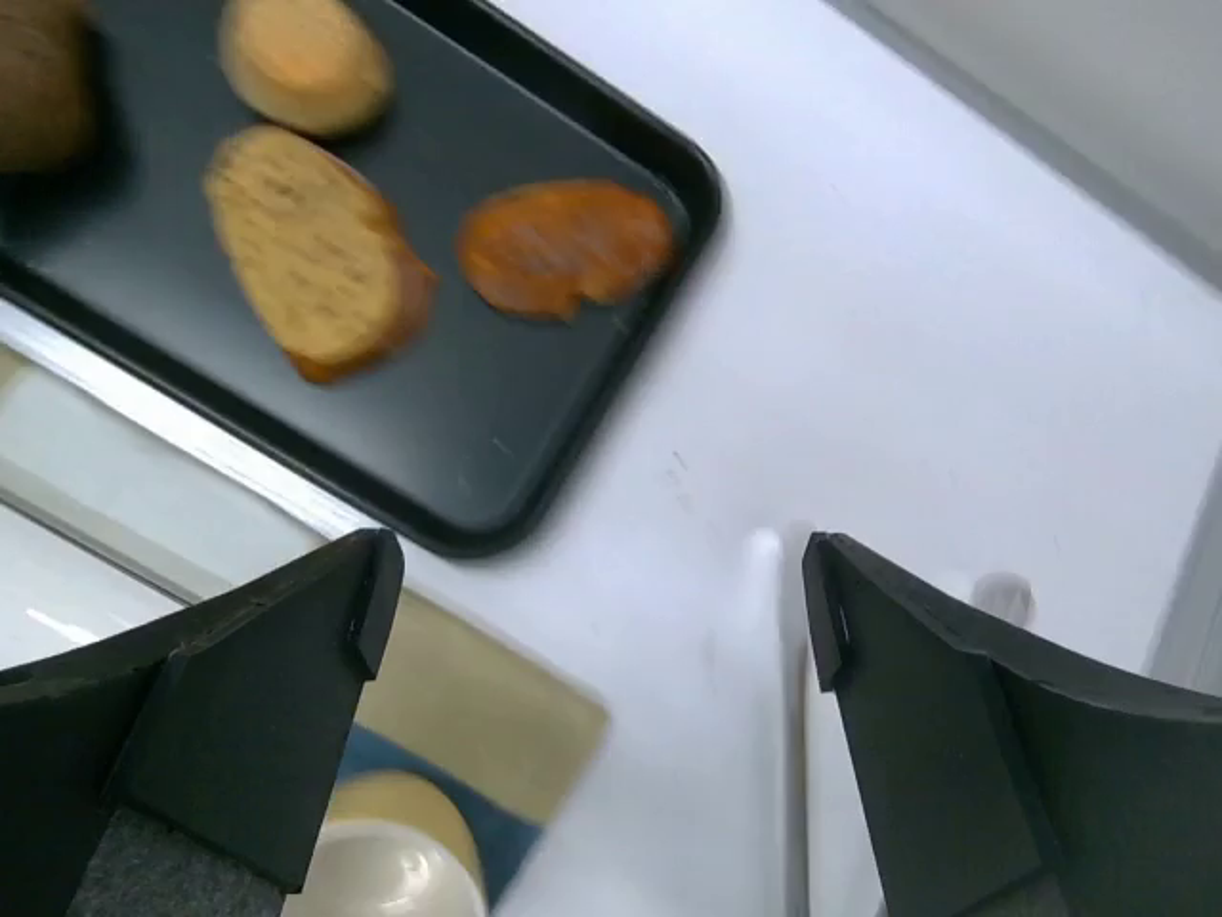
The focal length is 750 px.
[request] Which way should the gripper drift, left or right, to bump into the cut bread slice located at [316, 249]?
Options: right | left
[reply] left
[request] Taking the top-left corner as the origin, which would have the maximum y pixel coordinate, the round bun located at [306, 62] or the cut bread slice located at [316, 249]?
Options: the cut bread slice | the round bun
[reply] the cut bread slice
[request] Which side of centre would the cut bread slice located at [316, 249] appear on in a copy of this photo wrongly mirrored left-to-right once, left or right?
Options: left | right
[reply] right
